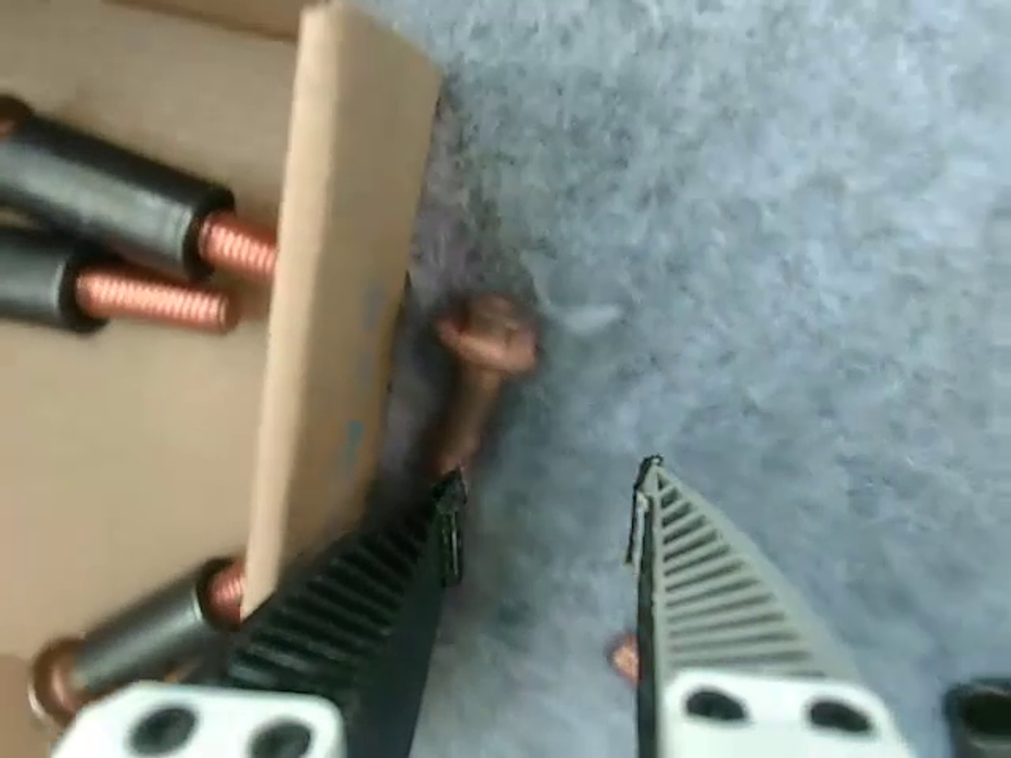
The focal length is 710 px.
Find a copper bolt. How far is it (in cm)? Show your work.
Position in the image: (111, 292)
Opposite edges: (74, 290), (234, 308)
Apparent size = sqrt((234 - 74)^2 + (308 - 290)^2) = 161 px
True size: about 2.8 cm
Distance from the camera = focal length * true size / apparent size = 710 * 2.8 / 161 = 12.3 cm
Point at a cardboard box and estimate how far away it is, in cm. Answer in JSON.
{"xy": [163, 449], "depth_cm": 15.0}
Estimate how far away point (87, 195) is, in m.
0.119
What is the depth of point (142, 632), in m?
0.143
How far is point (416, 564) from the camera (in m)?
0.106
